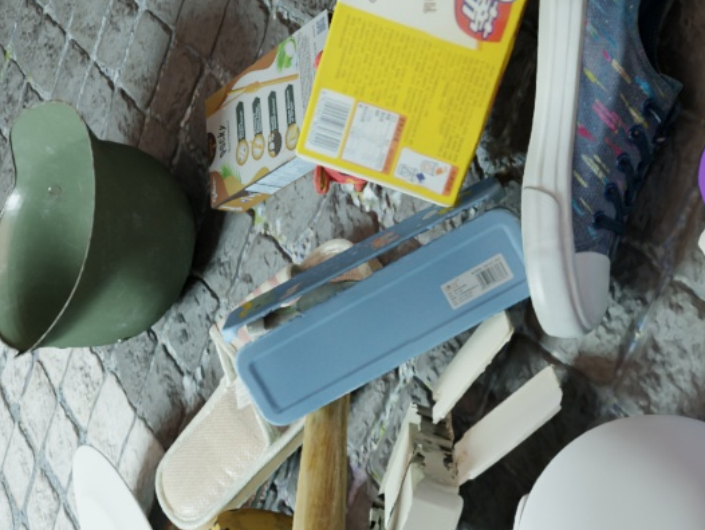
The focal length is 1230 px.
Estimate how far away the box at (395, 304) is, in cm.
80.5
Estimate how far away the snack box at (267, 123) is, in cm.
101.1
